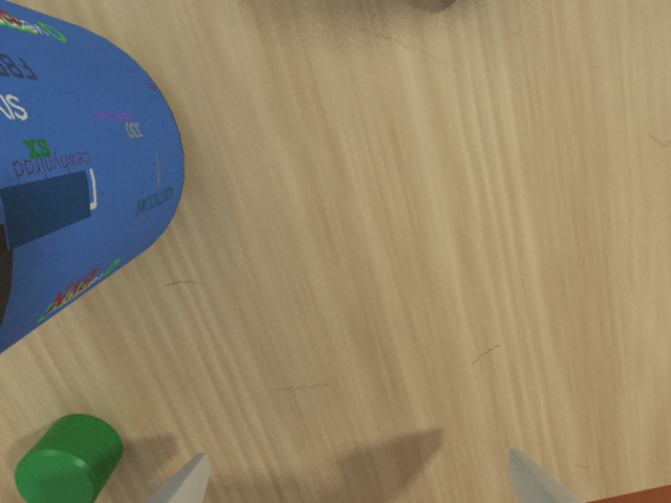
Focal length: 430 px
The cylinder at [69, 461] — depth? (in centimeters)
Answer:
Somewhere near 14.4 cm.
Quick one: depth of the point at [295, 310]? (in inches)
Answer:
5.9 in or so.
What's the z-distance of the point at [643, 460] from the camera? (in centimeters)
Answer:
Depth: 17.0 cm.
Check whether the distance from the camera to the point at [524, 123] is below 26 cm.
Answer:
Yes.
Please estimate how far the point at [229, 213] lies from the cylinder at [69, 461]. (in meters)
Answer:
Close to 0.100 m.
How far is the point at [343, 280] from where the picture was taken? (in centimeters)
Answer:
Depth: 14.6 cm.
